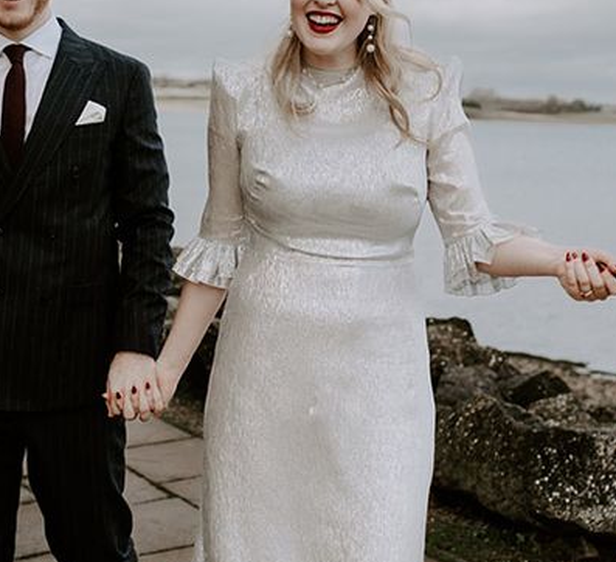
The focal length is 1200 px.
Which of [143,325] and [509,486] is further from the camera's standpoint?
[509,486]

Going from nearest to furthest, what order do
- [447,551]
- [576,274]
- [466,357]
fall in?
1. [576,274]
2. [447,551]
3. [466,357]

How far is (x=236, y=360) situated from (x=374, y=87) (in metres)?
0.61

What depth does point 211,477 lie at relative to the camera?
2.42m

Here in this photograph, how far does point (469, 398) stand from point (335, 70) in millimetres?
2577

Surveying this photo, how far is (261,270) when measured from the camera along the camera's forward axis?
2379 mm

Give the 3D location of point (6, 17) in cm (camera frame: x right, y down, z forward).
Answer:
(-60, -53, 241)

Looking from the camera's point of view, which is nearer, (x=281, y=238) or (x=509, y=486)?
(x=281, y=238)

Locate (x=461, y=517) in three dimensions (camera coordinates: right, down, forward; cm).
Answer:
(56, 86, 440)

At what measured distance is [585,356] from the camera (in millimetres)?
9210

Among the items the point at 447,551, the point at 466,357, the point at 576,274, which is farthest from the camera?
the point at 466,357

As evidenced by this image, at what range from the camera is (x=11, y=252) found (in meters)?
2.46

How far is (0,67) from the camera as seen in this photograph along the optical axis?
2484 millimetres

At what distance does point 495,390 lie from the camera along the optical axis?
5411 mm

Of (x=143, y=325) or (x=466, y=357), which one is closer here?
(x=143, y=325)

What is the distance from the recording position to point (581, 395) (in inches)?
288

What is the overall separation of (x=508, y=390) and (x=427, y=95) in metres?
3.24

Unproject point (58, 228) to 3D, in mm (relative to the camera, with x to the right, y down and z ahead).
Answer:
(-511, -108, 2480)

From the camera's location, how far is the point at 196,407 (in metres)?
5.78

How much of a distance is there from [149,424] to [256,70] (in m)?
3.33

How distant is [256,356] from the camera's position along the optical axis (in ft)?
7.74

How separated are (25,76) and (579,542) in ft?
8.31

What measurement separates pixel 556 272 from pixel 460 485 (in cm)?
222
